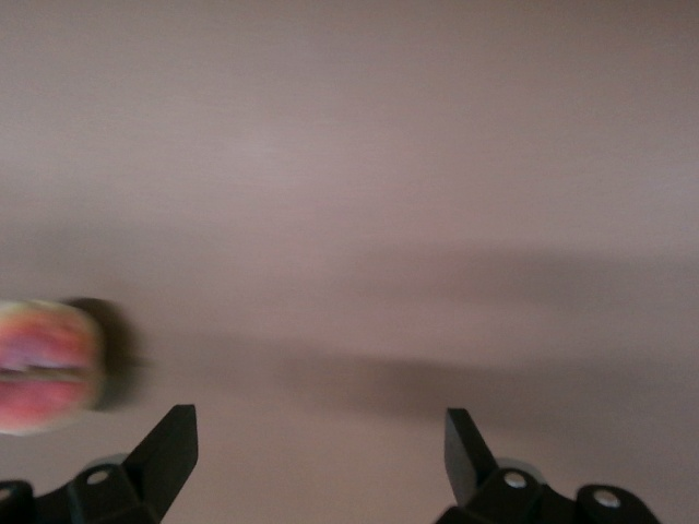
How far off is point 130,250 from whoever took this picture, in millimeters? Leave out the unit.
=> 279
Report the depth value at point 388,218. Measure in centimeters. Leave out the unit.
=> 25.0
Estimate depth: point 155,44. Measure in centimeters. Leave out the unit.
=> 25.8
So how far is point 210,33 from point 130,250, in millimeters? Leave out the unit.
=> 146
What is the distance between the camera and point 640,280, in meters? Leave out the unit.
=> 0.234
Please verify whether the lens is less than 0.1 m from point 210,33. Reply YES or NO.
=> NO.
